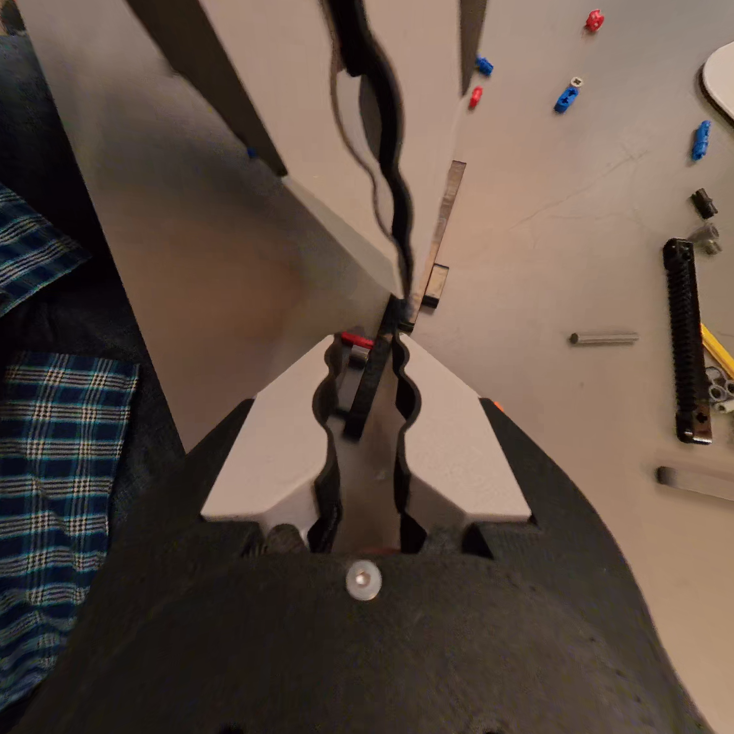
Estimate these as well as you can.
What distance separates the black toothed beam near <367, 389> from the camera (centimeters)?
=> About 14.7 cm.
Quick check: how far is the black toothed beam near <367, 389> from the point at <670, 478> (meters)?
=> About 0.137 m.
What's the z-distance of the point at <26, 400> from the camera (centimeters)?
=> About 16.9 cm.
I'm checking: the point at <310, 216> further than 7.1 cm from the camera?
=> Yes.
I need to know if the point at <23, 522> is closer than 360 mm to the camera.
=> Yes.
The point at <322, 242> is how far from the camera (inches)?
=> About 6.6 in.
